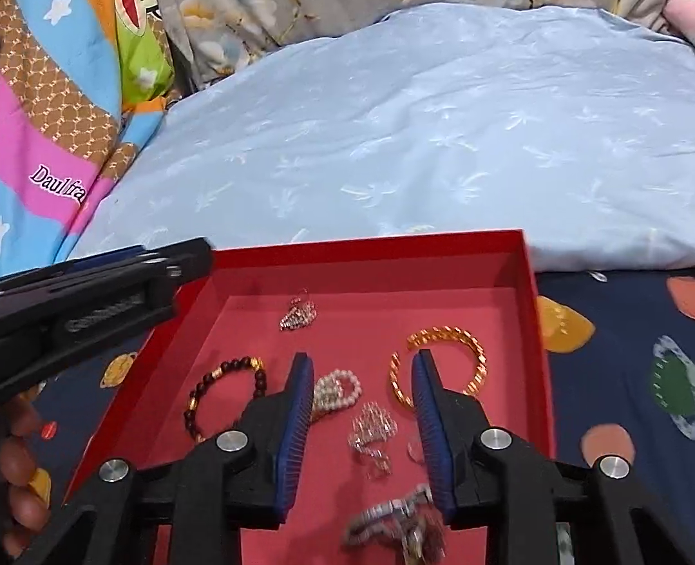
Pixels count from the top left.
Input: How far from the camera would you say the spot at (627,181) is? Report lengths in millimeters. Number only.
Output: 264
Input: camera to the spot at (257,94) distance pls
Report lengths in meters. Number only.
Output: 0.690
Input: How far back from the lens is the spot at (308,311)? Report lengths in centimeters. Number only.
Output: 29.3
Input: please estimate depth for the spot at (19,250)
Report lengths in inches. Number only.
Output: 15.4
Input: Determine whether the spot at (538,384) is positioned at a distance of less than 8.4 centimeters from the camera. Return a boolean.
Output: false
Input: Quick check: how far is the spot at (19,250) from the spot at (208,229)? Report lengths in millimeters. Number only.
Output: 302
